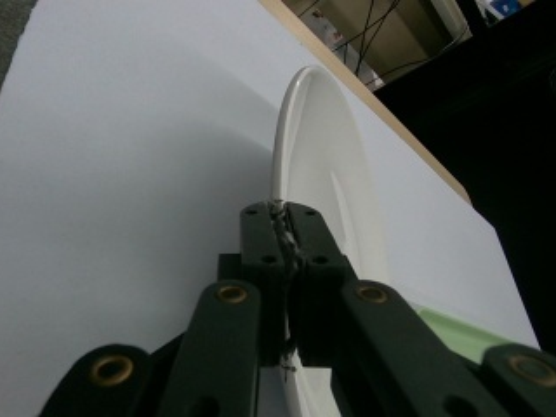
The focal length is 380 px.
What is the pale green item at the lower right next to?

The pale green item is next to the white dish, partly behind the gripper's right arm.

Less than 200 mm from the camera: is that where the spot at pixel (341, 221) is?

No.

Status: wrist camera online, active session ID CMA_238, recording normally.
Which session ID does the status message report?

The status message reports session ID CMA_238.

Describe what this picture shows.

A dark gripper with brass-coloured rings at its joints is closed on the edge of a shallow white dish over a white tabletop, with cables and a dark area in the background.

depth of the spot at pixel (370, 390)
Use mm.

64

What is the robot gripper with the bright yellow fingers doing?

The gripper's fingers are black, not yellow, and they are closed at the rim of a white dish.

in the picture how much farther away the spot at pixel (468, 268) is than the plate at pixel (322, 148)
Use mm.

249

